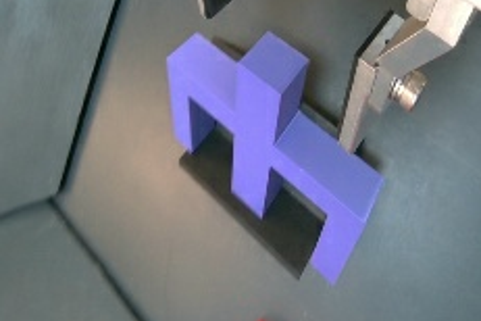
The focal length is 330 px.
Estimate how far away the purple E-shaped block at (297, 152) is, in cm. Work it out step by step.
Physical span ≈ 15.3 cm
Edges: (185, 44), (365, 217)
Apparent span = √((365 − 185)² + (217 − 44)²) = 250 px
Depth = focal length × physical span ÷ apparent span = 330 × 15.3 ÷ 250 = 20.2 cm
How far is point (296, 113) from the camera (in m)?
0.215
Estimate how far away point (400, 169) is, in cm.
24.0
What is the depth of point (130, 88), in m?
0.339
